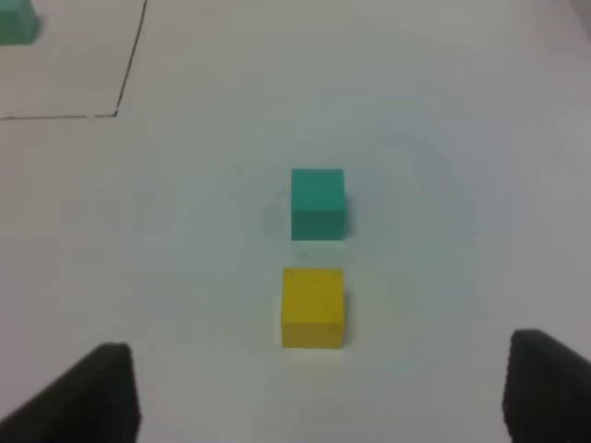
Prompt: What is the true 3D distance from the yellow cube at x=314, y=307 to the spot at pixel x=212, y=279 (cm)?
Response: About 9.1 cm

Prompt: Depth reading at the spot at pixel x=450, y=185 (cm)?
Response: About 47.4 cm

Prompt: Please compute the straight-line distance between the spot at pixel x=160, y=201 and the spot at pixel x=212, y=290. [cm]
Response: About 9.7 cm

